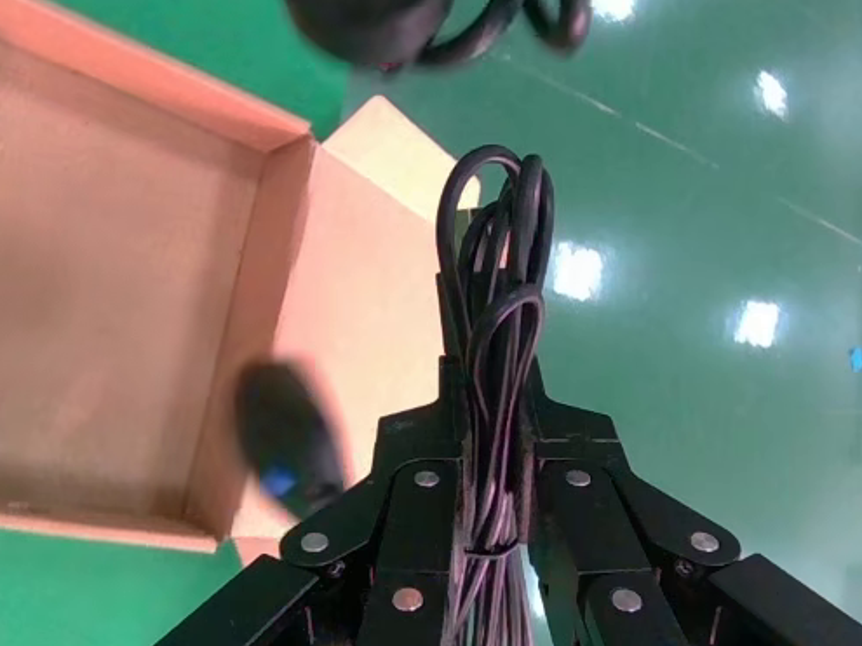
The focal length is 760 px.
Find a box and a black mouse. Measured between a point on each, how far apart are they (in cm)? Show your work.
Box: pixel (129, 239), depth ~ 42.3 cm
Black mouse: pixel (289, 446), depth ~ 43.6 cm
Difference across the image ~ 14.6 cm
Depth difference = 43.6 - 42.3 = 1.3 cm
Straight-line distance = sqrt(difference across the image**2 + depth difference**2) = sqrt(14.6**2 + 1.3**2) = 14.7 cm
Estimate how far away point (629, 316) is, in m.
0.694
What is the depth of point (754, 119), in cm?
83.0
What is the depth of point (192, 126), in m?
0.445
